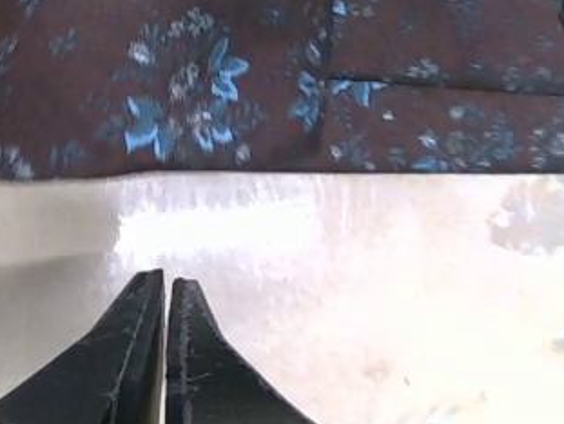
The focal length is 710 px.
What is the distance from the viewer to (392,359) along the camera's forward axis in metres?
0.222

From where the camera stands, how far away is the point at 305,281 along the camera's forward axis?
0.662 feet

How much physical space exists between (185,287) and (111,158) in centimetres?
2.8

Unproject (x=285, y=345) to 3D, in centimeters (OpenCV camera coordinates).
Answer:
(0.1, 3.7, 20.3)

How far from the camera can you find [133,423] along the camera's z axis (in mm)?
79

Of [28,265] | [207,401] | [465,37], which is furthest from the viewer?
[465,37]

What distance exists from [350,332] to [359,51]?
8.2cm

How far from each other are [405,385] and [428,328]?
1.9cm

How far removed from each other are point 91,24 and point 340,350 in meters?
0.128

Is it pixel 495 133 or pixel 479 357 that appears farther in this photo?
pixel 479 357

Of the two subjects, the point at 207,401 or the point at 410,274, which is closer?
the point at 207,401

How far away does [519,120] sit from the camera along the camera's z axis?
0.215 meters

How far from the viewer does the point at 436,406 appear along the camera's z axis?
0.770 ft

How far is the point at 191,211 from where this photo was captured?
0.594 ft

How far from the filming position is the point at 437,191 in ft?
0.708

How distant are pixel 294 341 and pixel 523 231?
0.085 m

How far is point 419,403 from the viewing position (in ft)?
0.758

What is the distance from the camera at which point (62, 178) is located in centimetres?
12.5

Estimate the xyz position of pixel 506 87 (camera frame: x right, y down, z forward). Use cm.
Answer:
(6.4, -3.6, 20.8)

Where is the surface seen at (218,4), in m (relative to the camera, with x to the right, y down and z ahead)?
(-0.012, -0.039, 0.129)

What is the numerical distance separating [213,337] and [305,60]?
0.067m

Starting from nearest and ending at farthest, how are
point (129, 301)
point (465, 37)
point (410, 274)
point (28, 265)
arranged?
1. point (129, 301)
2. point (28, 265)
3. point (465, 37)
4. point (410, 274)
